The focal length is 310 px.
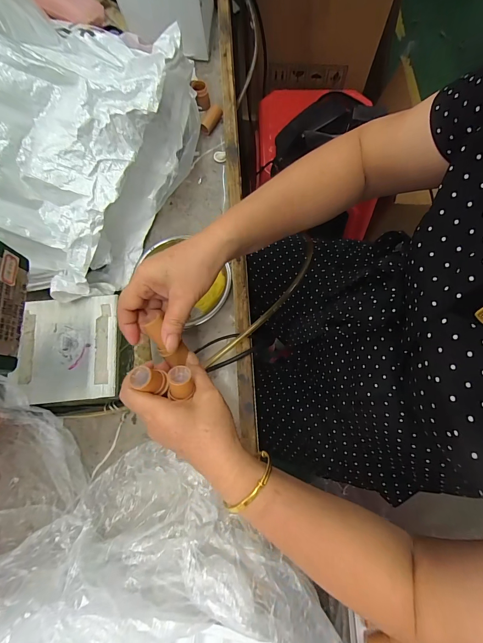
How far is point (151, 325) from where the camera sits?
30.7 centimetres

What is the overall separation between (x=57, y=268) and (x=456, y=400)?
454 millimetres

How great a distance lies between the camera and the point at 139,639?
0.282 meters

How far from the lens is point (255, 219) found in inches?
12.21

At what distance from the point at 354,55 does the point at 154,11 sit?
2.305 ft

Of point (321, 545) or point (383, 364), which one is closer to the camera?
point (321, 545)

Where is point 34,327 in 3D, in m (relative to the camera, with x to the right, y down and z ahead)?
(-0.241, 0.007, 0.388)

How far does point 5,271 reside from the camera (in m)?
0.238

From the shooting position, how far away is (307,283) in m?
0.512

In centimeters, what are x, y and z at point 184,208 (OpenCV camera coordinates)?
(-8.4, -17.2, 47.0)

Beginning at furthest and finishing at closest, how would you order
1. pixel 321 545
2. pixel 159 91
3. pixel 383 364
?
pixel 159 91 → pixel 383 364 → pixel 321 545

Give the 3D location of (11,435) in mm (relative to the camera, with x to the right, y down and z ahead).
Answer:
(-275, 137, 404)

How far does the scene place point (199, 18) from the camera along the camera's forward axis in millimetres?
477

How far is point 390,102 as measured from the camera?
3.007ft

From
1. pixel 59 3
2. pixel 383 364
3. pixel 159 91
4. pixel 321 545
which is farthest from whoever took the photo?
pixel 59 3

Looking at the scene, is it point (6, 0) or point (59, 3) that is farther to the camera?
point (59, 3)

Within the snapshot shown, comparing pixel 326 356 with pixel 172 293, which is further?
pixel 326 356

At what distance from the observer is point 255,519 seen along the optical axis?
27.3cm

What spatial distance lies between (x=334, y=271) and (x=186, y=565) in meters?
0.403

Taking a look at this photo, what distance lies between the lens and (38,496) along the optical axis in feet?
1.270

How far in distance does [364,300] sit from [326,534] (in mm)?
224

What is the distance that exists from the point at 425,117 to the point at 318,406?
1.181ft

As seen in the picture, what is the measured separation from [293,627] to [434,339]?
0.287 meters
